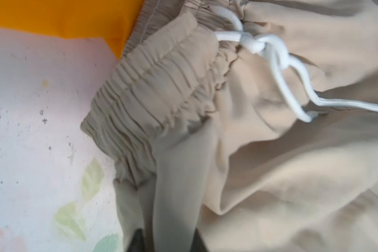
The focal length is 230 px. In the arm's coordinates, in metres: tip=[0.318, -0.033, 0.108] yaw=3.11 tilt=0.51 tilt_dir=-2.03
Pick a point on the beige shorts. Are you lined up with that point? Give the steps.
Beige shorts: at (345, 19)
Where the gripper would land: (162, 235)
Error right in the image ≈ 0.155 m
Error up in the image ≈ 0.107 m
Image right, in the arm's axes = (cos(yaw), sin(yaw)) = (cos(3.11), sin(3.11)) = (-1.000, 0.032)
Image up, in the arm's axes = (-sin(yaw), cos(yaw)) = (-0.032, -1.000)
Move = error right * image right + error up * image up = 0.155 * (-1.000, 0.032) + 0.107 * (-0.032, -1.000) = (-0.158, -0.102) m
Goal = tip + move = (0.318, -0.033) + (-0.158, -0.102) = (0.160, -0.135) m
Distance to move = sqrt((-0.158)^2 + (-0.102)^2) = 0.188 m
Lined up (within 0.02 m)? 0.188 >= 0.02, so no
